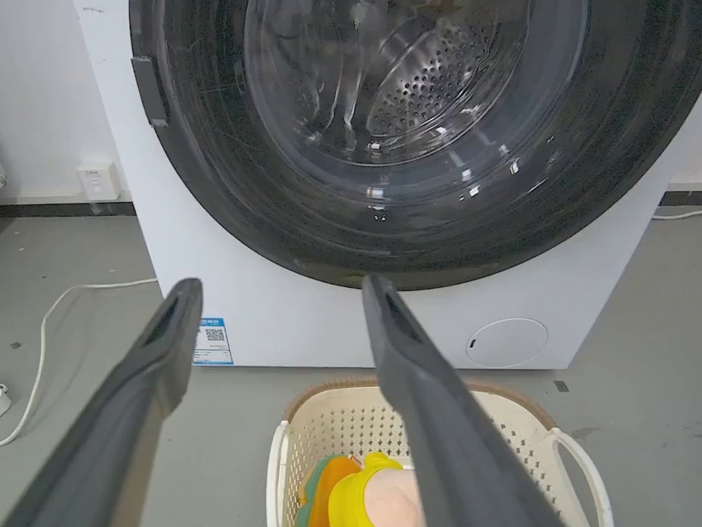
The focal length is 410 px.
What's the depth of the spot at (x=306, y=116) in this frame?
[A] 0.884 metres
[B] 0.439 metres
[B]
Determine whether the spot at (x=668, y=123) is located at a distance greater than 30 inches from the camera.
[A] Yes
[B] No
[B]
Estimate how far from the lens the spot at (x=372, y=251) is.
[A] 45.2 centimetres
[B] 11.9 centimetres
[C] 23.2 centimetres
[A]
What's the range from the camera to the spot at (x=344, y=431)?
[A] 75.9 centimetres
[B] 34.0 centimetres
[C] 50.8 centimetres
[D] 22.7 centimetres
[C]
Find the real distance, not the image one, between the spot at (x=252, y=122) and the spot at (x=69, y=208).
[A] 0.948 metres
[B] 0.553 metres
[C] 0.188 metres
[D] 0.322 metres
[A]
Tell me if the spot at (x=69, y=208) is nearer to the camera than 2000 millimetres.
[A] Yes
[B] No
[A]
